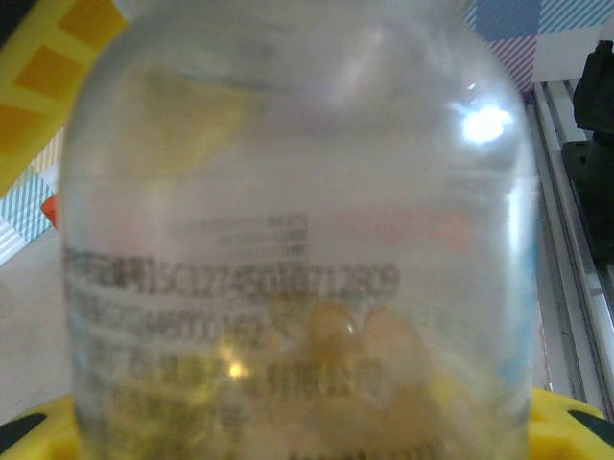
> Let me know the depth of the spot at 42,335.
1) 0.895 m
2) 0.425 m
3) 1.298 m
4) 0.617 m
2
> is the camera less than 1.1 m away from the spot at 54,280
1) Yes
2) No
1
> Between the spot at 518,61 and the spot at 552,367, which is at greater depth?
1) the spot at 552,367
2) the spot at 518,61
2
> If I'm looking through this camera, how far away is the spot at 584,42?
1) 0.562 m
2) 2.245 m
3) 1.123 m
1
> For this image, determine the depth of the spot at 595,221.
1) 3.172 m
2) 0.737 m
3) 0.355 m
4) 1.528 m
3
